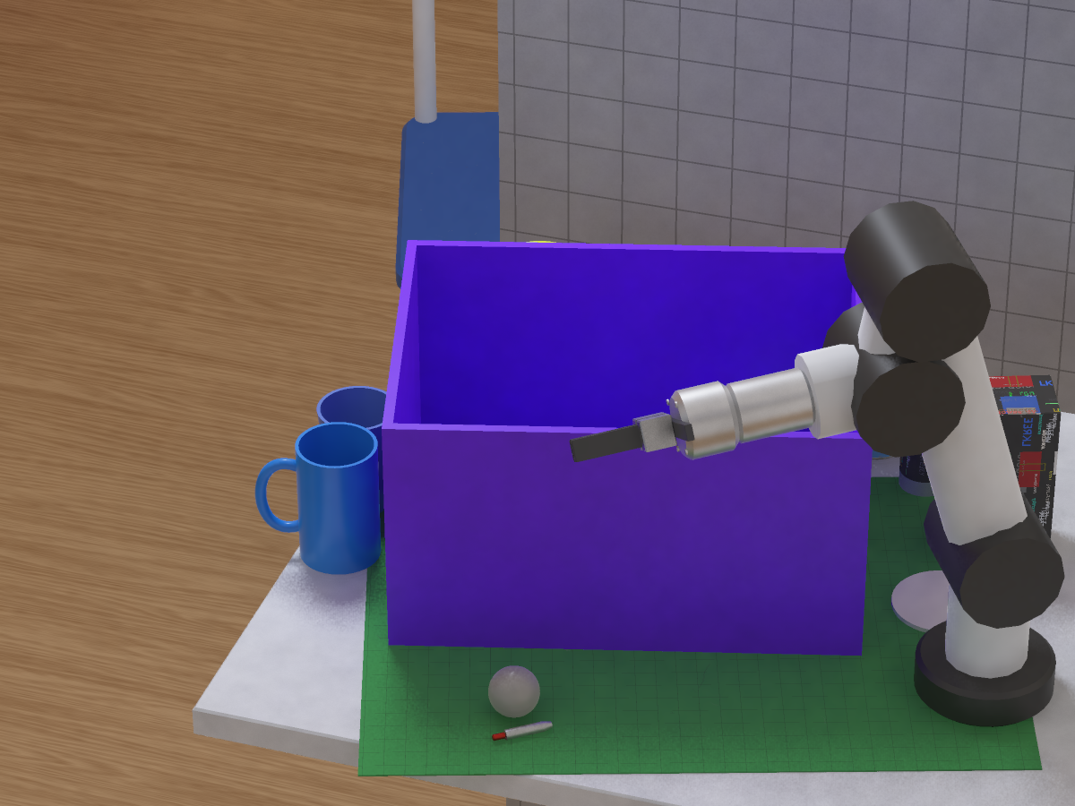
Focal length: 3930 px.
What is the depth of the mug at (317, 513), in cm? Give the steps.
Actual span ≈ 12.5 cm
Edges: (314, 426), (319, 570)
Span in the image = sqrt((319 - 314)^2 + (570 - 426)^2) = 144 px
Depth = focal length * actual span / span in the image = 3930 * 12.5 / 144 = 341.1 cm
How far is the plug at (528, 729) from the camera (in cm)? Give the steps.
Actual span ≈ 5.1 cm
Edges: (492, 738), (551, 724)
Span in the image = sqrt((551 - 492)^2 + (738 - 724)^2) = 61 px
Depth = focal length * actual span / span in the image = 3930 * 5.1 / 61 = 328.6 cm
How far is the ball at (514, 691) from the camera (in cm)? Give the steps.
Actual span ≈ 4.2 cm
Edges: (514, 665), (514, 716)
Span in the image = 716 - 665 = 51 px
Depth = focal length * actual span / span in the image = 3930 * 4.2 / 51 = 323.6 cm
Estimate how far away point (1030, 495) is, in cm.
338.2
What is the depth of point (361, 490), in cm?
337.3
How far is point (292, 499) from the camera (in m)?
5.124
